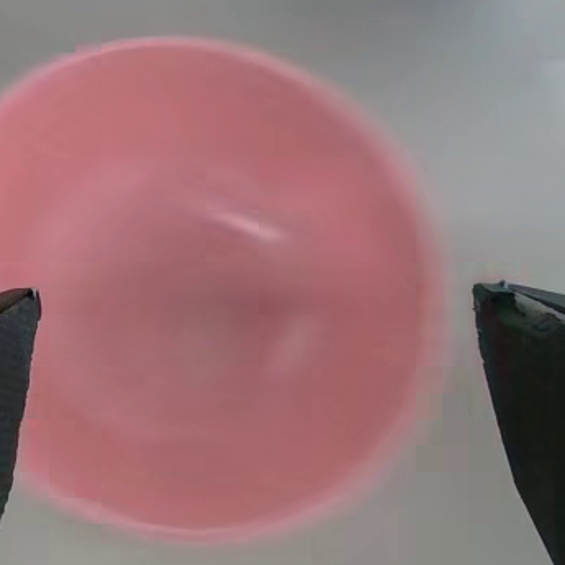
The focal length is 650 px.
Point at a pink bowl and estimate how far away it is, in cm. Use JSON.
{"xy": [218, 231], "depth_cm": 22.3}
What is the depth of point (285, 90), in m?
0.193
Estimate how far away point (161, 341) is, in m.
0.209
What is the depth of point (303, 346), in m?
0.209
